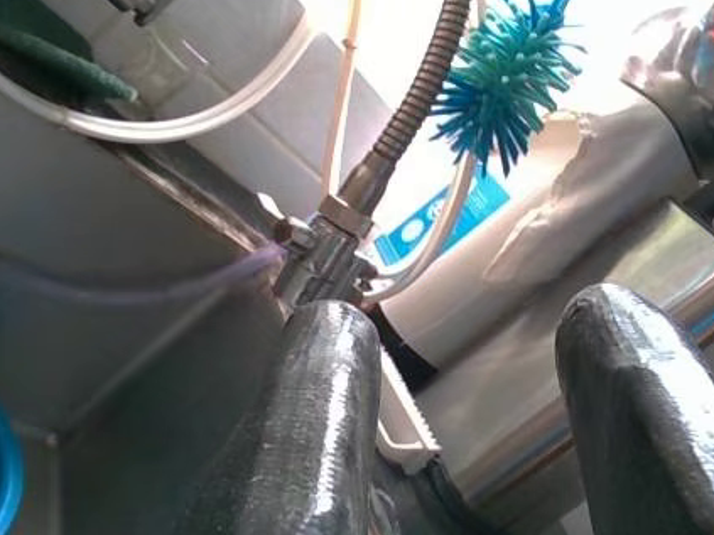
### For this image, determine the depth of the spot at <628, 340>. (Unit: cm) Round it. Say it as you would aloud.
eight centimetres

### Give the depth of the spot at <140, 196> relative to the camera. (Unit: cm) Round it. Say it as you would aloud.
forty-one centimetres

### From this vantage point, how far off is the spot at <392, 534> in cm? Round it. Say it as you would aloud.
thirty-two centimetres

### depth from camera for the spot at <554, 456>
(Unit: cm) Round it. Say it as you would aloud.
forty centimetres

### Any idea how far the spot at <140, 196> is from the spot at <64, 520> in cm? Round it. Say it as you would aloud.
twenty-two centimetres

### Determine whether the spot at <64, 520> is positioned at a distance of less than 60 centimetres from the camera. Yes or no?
yes

